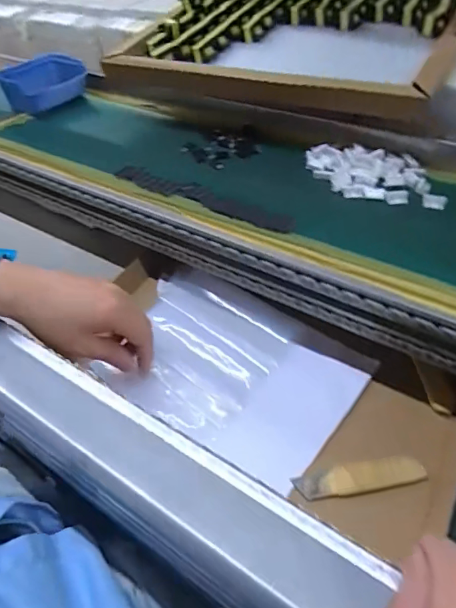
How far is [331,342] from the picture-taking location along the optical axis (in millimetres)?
452

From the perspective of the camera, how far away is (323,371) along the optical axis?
1.387ft

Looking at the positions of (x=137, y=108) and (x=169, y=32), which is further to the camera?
(x=137, y=108)

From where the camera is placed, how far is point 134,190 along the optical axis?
47.4cm

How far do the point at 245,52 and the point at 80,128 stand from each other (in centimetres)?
23.8

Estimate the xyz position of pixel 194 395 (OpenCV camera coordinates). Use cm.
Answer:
(-2.9, 8.2, 42.1)

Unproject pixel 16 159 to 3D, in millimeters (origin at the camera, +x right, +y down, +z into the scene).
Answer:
(-254, -174, 559)

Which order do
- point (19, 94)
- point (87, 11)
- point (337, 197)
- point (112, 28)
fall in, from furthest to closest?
point (87, 11), point (112, 28), point (19, 94), point (337, 197)

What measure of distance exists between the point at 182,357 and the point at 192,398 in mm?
47

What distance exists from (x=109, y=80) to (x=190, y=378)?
48.9 cm

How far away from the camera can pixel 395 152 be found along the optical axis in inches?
18.40

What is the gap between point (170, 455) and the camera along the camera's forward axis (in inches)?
10.65

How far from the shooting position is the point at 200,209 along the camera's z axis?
43.7 centimetres

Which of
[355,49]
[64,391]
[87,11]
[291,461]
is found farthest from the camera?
[87,11]

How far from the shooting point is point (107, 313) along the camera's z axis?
381mm

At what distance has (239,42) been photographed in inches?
22.51

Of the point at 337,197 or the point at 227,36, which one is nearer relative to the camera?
the point at 337,197

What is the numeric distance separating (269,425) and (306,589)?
175mm

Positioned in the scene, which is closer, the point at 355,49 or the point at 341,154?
the point at 341,154

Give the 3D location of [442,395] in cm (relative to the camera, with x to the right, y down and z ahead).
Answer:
(19.2, 8.1, 41.2)

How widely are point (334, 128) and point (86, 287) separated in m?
0.312

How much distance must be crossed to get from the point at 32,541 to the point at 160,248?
27.4 centimetres

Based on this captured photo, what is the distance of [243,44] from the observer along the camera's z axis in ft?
1.857
